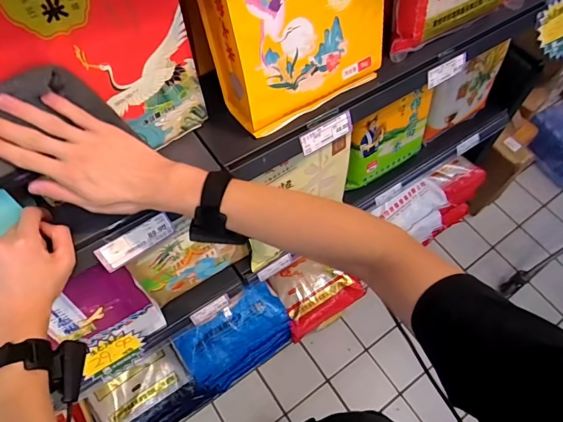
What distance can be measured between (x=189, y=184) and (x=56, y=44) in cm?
18.5

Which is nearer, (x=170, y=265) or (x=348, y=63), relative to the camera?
(x=348, y=63)

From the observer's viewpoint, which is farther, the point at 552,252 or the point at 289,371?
the point at 552,252

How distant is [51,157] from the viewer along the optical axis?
41.7 centimetres

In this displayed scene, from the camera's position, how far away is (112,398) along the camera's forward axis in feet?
3.38

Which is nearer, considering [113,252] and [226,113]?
[113,252]

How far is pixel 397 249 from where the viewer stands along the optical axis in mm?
377

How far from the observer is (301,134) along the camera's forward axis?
607mm

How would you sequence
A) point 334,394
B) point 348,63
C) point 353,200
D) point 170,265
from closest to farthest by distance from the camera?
point 348,63 → point 170,265 → point 353,200 → point 334,394

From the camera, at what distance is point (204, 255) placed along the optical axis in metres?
0.85

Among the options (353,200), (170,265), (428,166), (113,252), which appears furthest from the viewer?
(428,166)

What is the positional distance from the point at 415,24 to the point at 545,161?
2056 mm

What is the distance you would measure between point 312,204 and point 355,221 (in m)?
0.05

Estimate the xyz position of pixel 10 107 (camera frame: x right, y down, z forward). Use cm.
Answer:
(-26.4, -10.1, 38.7)

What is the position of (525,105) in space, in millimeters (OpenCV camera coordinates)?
(1239, -534, 1974)

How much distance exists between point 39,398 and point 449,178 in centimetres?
137.9

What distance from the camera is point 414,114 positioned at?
1.00 m

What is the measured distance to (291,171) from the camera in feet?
2.48

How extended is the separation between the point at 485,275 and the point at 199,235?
1894 mm

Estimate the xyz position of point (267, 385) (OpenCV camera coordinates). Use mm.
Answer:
(-54, 696, 1556)

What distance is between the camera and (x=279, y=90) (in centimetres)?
55.4

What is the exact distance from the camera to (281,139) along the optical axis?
0.59 m

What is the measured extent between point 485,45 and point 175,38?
22.90 inches
